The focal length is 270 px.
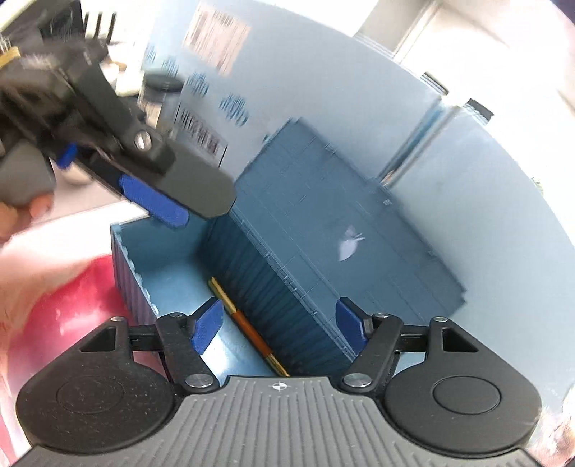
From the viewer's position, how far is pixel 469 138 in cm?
13.7

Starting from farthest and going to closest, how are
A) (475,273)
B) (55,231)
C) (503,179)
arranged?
(55,231) > (475,273) > (503,179)

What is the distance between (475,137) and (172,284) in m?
0.30

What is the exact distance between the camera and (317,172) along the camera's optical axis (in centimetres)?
20.5

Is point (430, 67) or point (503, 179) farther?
point (430, 67)

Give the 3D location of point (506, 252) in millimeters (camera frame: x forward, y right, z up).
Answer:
(139, 163, -10)

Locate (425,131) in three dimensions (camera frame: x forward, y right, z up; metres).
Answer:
(0.175, 0.115, 0.084)

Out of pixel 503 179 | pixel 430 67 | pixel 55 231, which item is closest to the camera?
pixel 503 179

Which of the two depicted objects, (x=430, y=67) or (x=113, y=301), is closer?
(x=113, y=301)

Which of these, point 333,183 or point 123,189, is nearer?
point 123,189

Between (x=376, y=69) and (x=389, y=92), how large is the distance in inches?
0.91

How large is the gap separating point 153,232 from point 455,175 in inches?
9.41

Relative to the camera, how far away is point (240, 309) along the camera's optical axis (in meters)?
0.27

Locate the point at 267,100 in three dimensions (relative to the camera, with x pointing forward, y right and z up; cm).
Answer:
(25.9, -1.2, 14.7)

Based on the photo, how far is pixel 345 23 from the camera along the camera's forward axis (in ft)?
6.59

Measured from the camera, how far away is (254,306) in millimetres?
250

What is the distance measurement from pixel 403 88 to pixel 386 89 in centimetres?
1.5

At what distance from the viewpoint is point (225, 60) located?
271mm

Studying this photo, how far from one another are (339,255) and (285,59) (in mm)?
197

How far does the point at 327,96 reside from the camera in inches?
8.56

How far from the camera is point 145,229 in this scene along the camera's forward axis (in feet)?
0.66

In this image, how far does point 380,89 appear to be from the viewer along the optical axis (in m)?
0.18

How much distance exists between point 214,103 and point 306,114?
0.14 m
